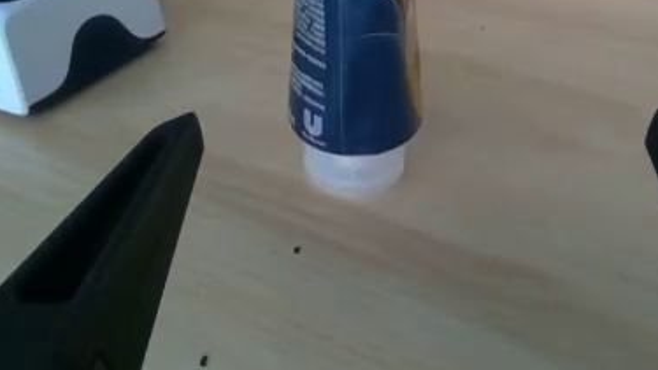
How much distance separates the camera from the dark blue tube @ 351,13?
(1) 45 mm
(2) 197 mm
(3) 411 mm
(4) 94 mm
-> (2)
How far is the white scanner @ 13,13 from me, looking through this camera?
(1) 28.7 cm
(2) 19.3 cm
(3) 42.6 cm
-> (1)
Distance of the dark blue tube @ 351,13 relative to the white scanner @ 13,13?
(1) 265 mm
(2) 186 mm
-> (2)
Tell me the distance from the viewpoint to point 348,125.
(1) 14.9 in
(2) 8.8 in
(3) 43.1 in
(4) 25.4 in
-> (2)
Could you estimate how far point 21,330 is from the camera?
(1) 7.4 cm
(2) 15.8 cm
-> (1)
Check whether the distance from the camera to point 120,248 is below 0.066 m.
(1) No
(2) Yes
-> (1)
